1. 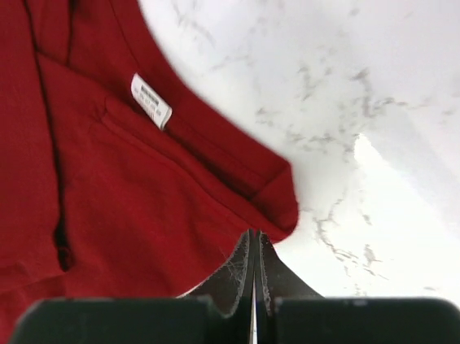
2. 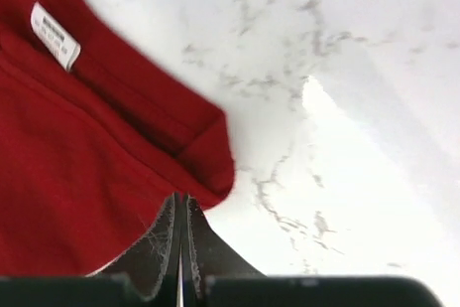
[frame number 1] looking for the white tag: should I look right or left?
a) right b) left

b

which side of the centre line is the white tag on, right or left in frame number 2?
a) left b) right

a

